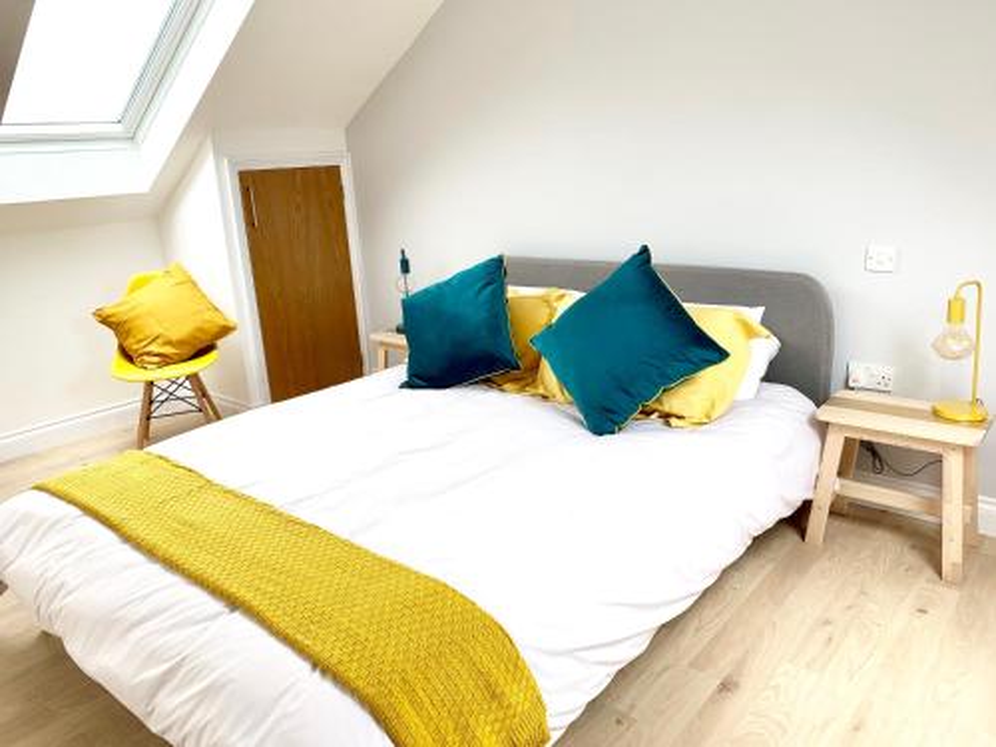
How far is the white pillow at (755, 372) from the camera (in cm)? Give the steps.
Endpoints: (767, 337), (749, 399)
Real size ≈ 22.3 cm
Size in the image = √((767 − 749)² + (399 − 337)²) = 65 px
Focal length ≈ 810 px
Depth = focal length × real size ÷ size in the image = 810 × 22.3 ÷ 65 = 277.9 cm
